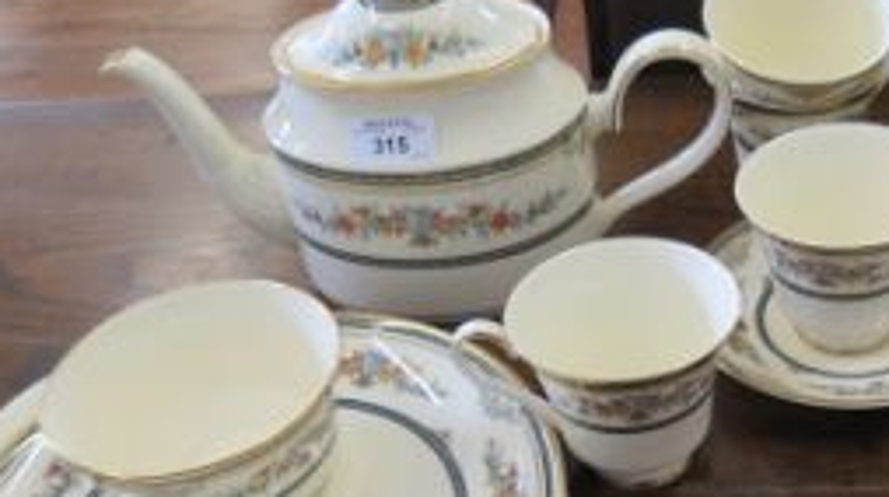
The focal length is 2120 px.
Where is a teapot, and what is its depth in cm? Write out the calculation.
Position in the image: (425, 138)
Edge pixels: (103, 68), (726, 131)
Size in the image = sqrt((726 - 103)^2 + (131 - 68)^2) = 626 px
Real size ≈ 25.9 cm
Distance = focal length * real size / size in the image = 2120 * 25.9 / 626 = 87.7 cm
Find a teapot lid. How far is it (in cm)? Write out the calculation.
Position in the image: (411, 29)
Edge pixels: (278, 43), (544, 15)
Size in the image = sqrt((544 - 278)^2 + (43 - 15)^2) = 267 px
Real size ≈ 10.9 cm
Distance = focal length * real size / size in the image = 2120 * 10.9 / 267 = 86.5 cm
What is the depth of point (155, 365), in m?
0.828
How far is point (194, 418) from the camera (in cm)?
82.6
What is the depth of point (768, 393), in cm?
85.8
